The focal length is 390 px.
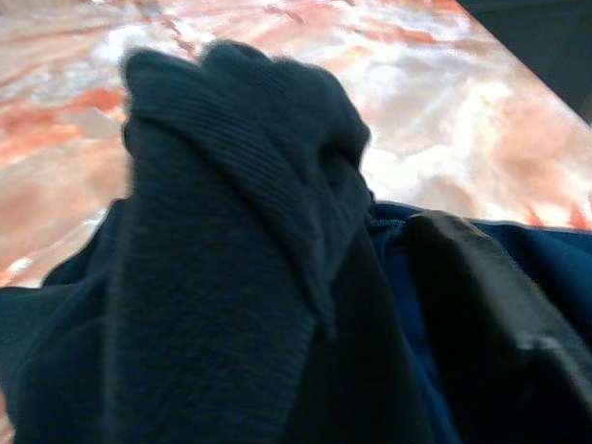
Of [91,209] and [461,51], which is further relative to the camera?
[461,51]

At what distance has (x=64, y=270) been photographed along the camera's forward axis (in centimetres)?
18.0

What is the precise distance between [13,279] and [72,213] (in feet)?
0.18

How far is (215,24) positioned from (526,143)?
0.41 m

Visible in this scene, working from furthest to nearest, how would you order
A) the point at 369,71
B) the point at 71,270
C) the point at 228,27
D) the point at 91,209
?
1. the point at 228,27
2. the point at 369,71
3. the point at 91,209
4. the point at 71,270

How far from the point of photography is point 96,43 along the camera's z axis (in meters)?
0.49

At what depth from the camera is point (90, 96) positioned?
1.245 feet

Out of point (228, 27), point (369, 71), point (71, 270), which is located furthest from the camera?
point (228, 27)

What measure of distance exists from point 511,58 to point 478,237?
377 millimetres

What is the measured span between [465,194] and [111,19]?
56.2cm

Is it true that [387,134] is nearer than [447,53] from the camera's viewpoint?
Yes

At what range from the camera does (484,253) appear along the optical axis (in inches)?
2.75

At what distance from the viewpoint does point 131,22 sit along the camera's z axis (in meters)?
0.54

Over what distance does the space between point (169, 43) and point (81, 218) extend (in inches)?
11.96

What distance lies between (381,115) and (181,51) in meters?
0.27

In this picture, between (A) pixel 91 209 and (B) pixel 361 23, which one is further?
(B) pixel 361 23

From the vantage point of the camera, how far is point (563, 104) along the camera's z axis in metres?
0.31

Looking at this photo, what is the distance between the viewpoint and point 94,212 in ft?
0.84

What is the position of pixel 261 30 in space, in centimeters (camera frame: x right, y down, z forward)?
(-4.2, -23.6, 47.3)

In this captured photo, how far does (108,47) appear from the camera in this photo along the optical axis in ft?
1.56

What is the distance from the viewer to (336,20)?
1.559ft

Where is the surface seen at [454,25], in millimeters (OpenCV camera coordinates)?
(179, -223, 437)

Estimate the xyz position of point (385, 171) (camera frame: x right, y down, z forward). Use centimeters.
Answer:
(6.0, -3.4, 26.1)
